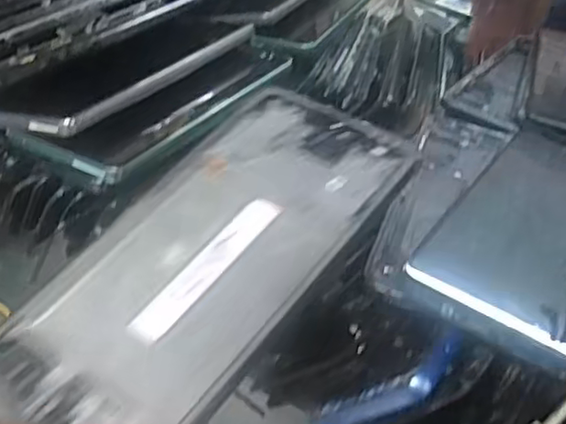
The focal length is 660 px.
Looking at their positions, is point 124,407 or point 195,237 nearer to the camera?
point 124,407

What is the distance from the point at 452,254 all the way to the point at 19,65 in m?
0.288

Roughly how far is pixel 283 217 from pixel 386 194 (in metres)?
0.037

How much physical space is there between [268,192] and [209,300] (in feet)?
0.161

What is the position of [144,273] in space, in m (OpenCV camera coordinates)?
(-0.047, 0.021, 0.219)

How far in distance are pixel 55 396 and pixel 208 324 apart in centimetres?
5.1

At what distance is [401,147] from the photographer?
0.242 metres

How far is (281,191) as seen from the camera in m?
0.239

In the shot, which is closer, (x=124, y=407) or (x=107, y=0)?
(x=124, y=407)

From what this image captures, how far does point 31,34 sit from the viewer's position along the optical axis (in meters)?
0.327

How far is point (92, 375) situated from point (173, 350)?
2.6 cm

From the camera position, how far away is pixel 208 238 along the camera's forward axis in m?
0.227

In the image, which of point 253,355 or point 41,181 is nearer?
point 253,355

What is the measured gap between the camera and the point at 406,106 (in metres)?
0.423

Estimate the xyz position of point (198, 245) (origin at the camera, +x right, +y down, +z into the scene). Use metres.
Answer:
(-0.029, 0.012, 0.226)

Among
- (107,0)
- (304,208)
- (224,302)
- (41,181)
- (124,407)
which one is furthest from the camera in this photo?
(107,0)

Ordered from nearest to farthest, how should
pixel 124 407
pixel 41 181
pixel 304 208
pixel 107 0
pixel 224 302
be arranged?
pixel 124 407 → pixel 224 302 → pixel 304 208 → pixel 41 181 → pixel 107 0

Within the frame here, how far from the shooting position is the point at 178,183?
0.242 m

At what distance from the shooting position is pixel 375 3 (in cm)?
114.4

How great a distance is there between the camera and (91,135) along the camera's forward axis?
0.334 m

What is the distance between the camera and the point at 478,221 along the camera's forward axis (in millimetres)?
418

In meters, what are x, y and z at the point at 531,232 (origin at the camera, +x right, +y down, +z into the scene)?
(0.147, 0.012, 0.401)

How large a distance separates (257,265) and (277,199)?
30 mm
